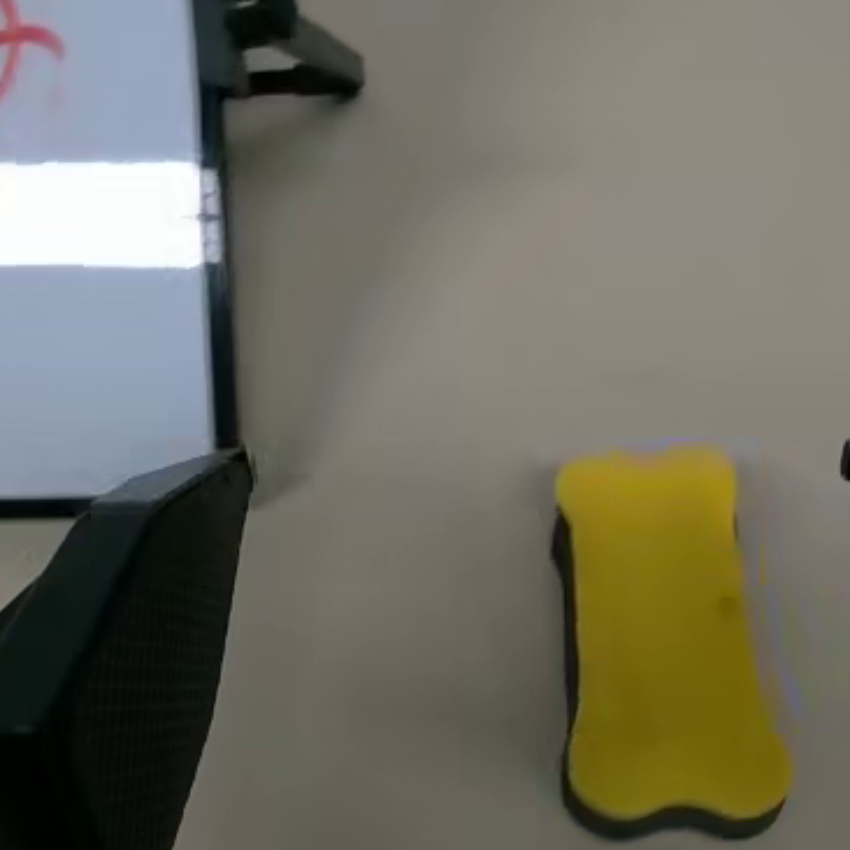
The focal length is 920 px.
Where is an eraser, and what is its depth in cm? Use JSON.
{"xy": [665, 637], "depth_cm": 17.3}
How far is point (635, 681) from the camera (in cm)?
16.9
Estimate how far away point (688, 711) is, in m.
0.165
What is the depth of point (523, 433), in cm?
21.5
